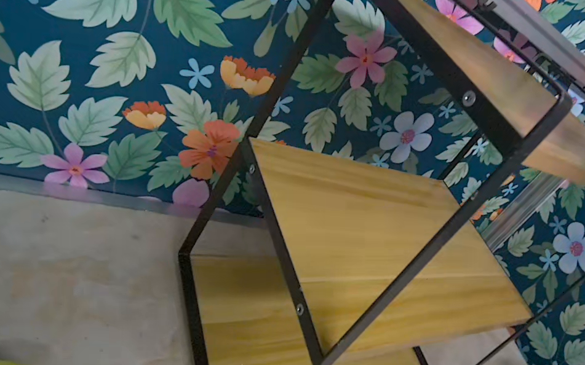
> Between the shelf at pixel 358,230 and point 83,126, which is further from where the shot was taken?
point 83,126
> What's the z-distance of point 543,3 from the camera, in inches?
18.7 inches
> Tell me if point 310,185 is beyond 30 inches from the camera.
no
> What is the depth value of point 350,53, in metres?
0.484 metres
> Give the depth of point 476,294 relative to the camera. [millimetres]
388 millimetres
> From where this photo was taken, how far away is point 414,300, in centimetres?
33.7 centimetres
